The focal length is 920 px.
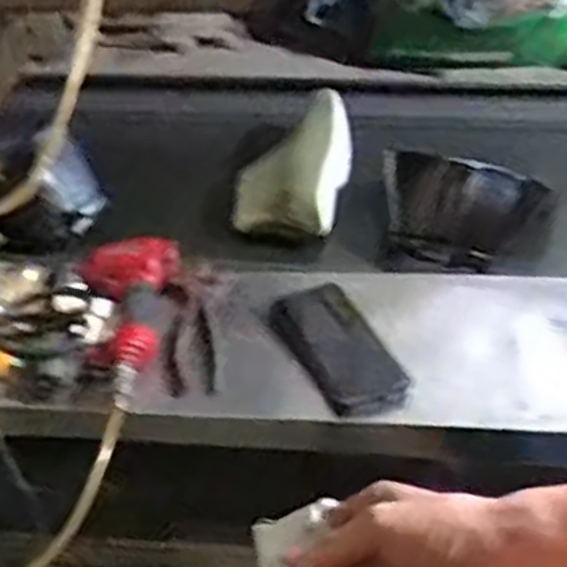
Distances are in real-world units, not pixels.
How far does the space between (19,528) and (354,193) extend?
82.8 cm

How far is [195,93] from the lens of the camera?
1.380m

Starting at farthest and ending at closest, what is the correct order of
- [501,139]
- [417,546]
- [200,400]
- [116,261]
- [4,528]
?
1. [4,528]
2. [501,139]
3. [116,261]
4. [200,400]
5. [417,546]

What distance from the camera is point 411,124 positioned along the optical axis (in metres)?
1.359

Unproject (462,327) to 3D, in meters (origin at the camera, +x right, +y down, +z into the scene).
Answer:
(0.192, 0.048, 1.008)

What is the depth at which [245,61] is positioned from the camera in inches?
55.50

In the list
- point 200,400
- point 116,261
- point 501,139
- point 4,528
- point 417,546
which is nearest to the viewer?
point 417,546

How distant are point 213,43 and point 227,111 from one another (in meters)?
0.178

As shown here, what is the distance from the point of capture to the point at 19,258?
1.112 meters

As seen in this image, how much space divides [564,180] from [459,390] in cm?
51.9

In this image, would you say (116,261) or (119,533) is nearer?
(116,261)

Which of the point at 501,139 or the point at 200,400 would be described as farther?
the point at 501,139

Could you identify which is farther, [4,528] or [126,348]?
[4,528]

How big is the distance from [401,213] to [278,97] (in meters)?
0.332

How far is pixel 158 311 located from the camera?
102.3 centimetres

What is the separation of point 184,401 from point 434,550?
0.430 meters

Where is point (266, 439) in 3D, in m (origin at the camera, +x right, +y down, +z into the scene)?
(-0.018, 0.160, 0.932)

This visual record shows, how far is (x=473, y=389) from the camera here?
941 millimetres

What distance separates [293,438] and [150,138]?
59.7 cm

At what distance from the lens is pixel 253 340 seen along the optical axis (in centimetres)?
98.5

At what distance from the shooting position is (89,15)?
2.801ft

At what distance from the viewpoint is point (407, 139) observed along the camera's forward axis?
134.3cm

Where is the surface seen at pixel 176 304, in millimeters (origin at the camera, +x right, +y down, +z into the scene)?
(-122, 24, 1032)
